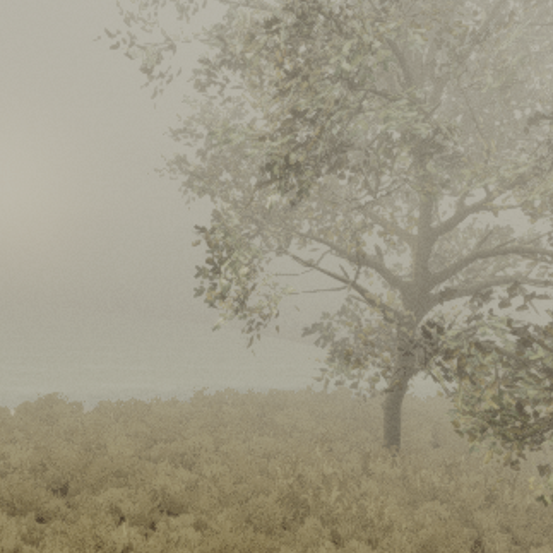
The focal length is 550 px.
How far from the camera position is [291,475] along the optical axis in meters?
10.5

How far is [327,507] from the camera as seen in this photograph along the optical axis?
9074mm

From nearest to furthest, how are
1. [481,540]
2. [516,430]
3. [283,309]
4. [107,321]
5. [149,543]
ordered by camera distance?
[149,543] < [516,430] < [481,540] < [107,321] < [283,309]

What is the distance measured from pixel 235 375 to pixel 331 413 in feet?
35.9

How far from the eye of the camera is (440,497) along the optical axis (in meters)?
10.4

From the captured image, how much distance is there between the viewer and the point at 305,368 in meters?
31.8

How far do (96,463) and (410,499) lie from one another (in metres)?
6.02

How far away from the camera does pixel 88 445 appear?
11.6 m

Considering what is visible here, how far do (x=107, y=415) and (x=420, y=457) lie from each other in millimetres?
8382

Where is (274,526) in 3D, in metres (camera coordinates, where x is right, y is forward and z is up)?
(-0.05, 8.59, -4.10)

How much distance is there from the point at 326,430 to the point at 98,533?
7830 mm

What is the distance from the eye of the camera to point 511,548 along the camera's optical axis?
892cm

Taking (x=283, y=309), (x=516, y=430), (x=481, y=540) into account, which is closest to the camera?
(x=516, y=430)

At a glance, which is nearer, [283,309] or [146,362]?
[146,362]

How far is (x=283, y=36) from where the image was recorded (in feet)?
24.4

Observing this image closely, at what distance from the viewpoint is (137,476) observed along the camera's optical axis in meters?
9.58

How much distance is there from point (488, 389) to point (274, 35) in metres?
5.98

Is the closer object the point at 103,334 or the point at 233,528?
the point at 233,528

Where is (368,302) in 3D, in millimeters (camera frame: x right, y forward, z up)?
(1911, 12127, -638)

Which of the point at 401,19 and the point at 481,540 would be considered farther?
the point at 481,540

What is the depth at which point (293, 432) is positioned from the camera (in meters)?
14.7
